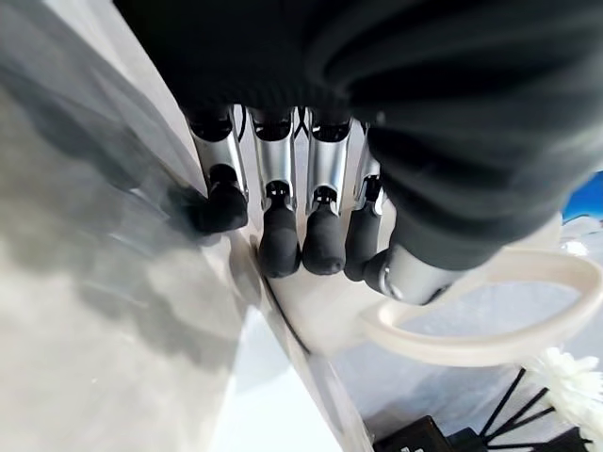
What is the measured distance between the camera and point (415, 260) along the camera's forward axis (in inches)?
3.66

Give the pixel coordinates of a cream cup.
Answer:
(471, 320)

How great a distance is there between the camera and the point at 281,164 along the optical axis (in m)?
0.129

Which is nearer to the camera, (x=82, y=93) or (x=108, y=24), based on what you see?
(x=82, y=93)

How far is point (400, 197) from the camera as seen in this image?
7.4 centimetres

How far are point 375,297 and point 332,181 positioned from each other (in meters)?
0.070

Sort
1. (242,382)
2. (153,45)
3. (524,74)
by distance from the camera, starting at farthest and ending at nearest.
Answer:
1. (242,382)
2. (153,45)
3. (524,74)

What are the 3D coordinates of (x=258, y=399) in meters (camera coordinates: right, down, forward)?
(-0.016, 0.051, 0.096)

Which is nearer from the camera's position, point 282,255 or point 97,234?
point 97,234

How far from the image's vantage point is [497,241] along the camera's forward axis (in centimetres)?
7.0

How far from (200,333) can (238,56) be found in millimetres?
67

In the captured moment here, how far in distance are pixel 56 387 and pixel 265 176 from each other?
0.107 m

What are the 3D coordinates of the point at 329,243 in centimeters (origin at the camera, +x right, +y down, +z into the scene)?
(0.9, 0.0, 12.3)

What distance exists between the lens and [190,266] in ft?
0.295

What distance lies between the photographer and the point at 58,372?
0.135ft

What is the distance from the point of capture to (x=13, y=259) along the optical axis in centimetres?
4.2

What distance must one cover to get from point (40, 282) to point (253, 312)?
8.1 cm

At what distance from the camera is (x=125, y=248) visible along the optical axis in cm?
6.6
